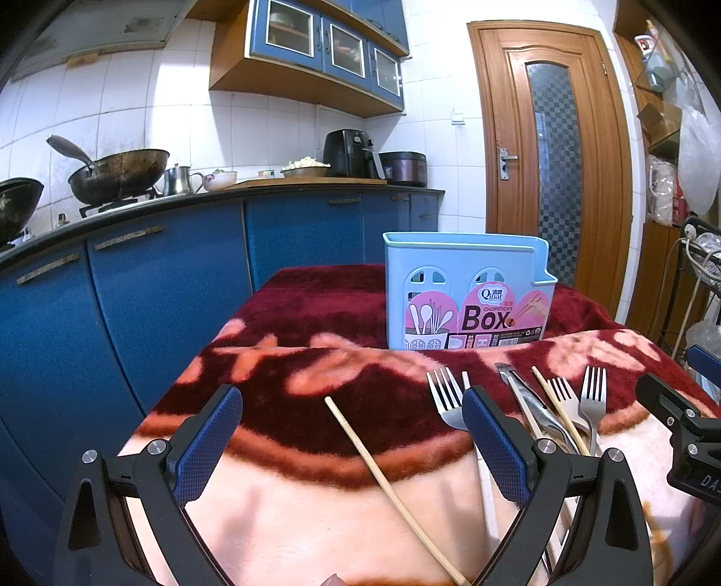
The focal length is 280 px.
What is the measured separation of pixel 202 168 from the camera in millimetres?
891

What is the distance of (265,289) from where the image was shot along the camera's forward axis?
1.512 ft

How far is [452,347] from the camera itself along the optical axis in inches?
10.60

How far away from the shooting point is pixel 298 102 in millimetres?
1145

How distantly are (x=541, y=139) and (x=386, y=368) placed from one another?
1.549 m

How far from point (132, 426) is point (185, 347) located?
24.3cm

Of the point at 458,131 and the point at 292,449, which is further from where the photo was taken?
the point at 458,131

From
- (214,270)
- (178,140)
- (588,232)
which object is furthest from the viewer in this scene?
(588,232)

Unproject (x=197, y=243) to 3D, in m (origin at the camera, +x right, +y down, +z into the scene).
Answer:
(-0.343, -0.141, 0.525)

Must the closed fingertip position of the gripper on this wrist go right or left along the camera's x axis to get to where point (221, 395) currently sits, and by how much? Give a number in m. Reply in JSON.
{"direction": "left", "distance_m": 0.050}

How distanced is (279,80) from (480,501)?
1358mm

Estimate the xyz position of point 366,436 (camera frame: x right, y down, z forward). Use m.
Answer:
(0.008, 0.083, 0.168)

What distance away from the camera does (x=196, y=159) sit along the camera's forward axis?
2.824ft

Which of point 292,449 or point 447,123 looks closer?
point 292,449

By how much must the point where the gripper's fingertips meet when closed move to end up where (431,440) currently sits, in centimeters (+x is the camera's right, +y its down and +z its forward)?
(5.0, 5.0, 3.1)

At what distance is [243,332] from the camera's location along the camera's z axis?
12.70 inches

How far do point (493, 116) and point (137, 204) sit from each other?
1.625 metres

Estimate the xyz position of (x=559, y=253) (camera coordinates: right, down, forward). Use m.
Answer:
(1.102, -0.300, 1.186)

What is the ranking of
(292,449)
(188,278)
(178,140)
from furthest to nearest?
1. (178,140)
2. (188,278)
3. (292,449)

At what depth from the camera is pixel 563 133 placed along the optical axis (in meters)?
0.922

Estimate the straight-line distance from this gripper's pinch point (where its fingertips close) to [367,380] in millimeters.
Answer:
96

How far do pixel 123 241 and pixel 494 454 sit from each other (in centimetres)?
61.0

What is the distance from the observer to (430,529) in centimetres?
10.3

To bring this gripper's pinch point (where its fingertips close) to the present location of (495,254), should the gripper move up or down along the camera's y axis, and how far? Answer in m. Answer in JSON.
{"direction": "up", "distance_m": 0.084}

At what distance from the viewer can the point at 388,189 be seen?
3.393 feet

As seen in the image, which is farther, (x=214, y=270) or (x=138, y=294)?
(x=214, y=270)

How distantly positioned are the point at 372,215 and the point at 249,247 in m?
0.534
